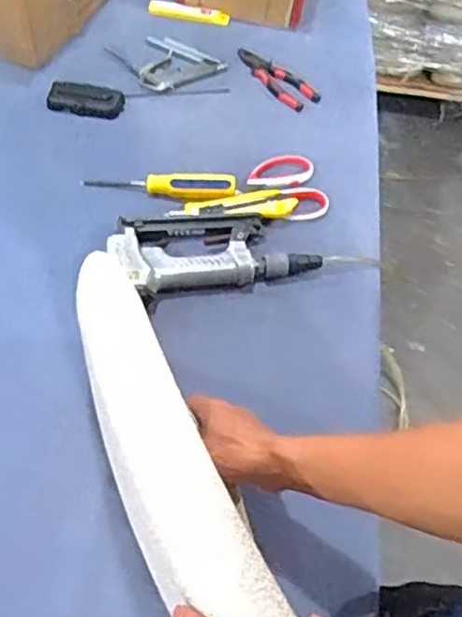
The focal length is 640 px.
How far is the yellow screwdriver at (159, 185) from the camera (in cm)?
83.4
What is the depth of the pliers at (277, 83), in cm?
99.2
